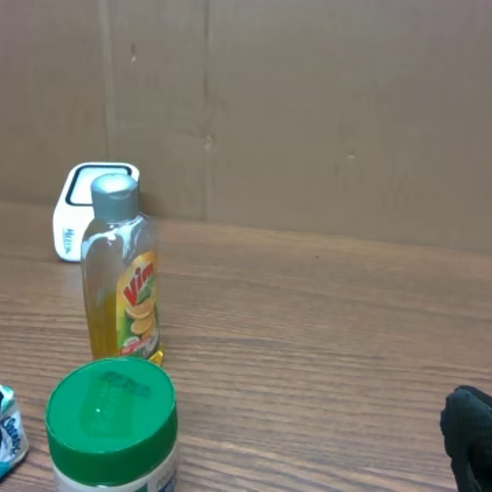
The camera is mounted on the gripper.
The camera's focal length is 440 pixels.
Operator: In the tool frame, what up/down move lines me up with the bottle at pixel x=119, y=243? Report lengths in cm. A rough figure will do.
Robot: Down 5 cm
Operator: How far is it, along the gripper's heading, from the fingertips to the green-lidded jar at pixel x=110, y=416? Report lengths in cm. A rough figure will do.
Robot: About 9 cm
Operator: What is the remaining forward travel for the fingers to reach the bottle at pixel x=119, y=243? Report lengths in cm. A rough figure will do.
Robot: About 20 cm
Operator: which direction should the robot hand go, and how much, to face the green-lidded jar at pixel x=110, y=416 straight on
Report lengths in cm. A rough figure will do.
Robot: Left 6 cm, down 10 cm
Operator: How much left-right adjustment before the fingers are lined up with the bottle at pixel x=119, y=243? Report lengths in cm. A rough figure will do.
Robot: Left 8 cm
